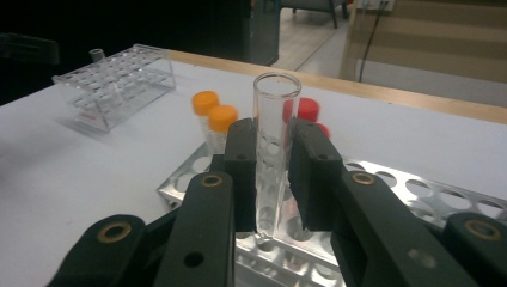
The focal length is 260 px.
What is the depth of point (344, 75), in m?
1.601
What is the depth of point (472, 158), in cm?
32.3
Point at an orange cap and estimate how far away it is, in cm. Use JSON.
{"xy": [223, 116], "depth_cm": 17.5}
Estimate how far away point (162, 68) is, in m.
0.560
